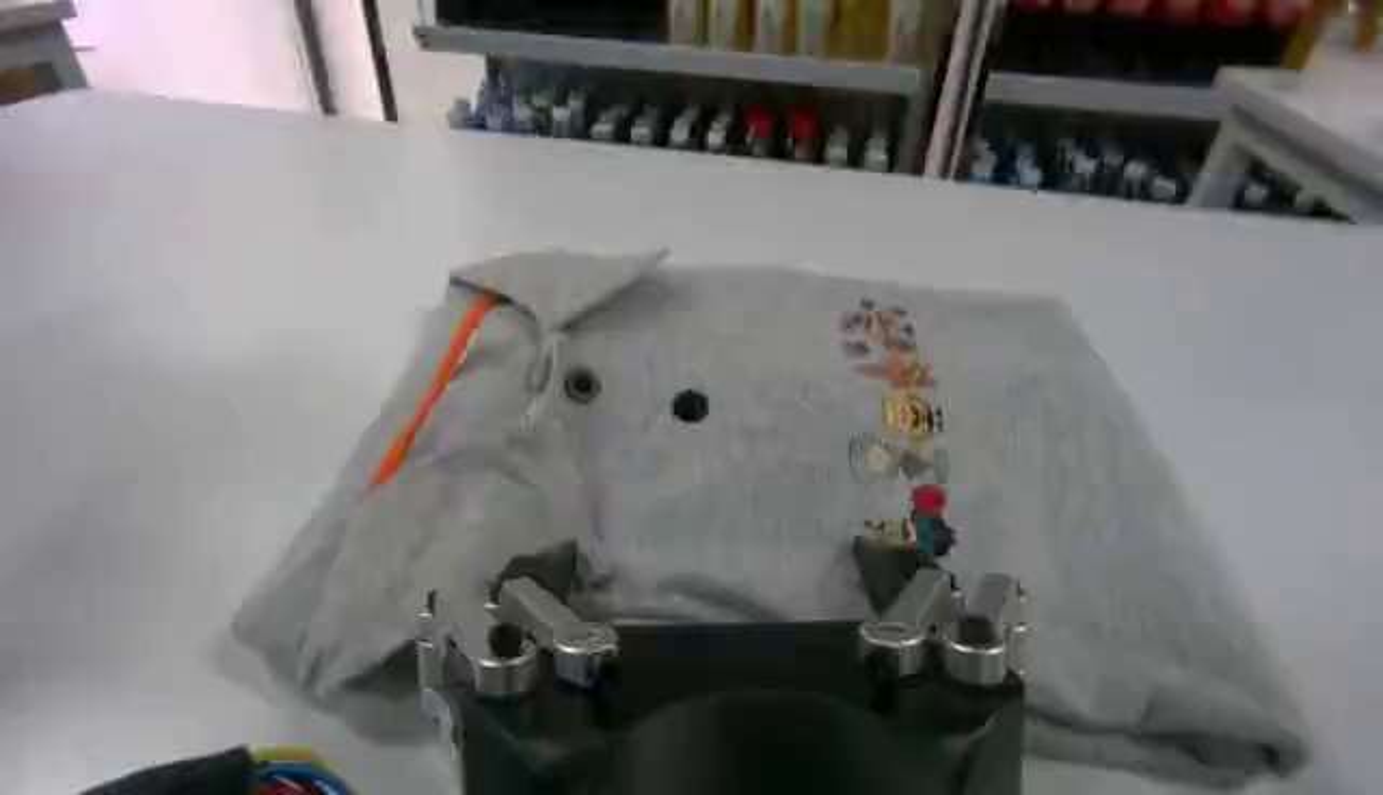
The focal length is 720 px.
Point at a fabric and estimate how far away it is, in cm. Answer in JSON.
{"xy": [887, 389], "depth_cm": 30.0}
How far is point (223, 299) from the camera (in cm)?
35.6
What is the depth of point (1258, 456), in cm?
29.4
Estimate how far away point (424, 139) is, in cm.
56.1
